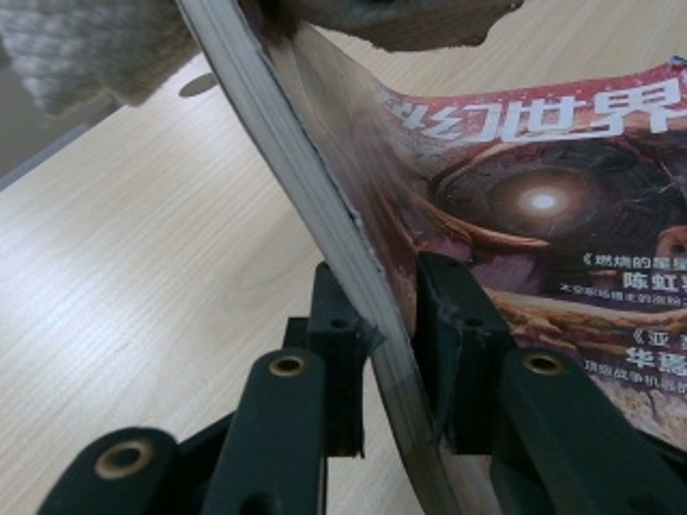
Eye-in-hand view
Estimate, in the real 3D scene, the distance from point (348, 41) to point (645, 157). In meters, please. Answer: about 0.306 metres
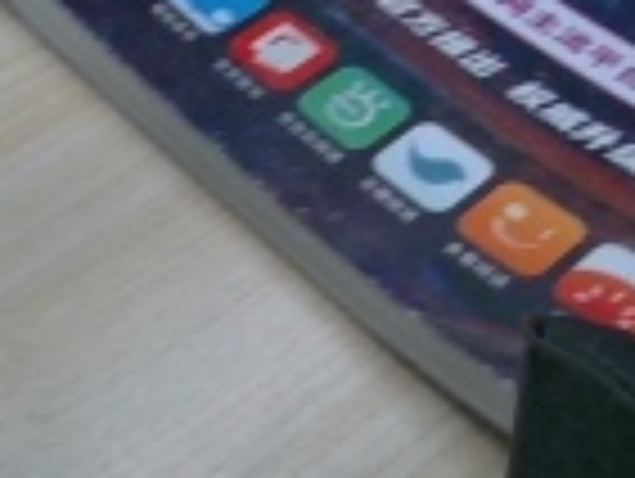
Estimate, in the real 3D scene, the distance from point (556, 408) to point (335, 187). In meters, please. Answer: about 0.059 metres
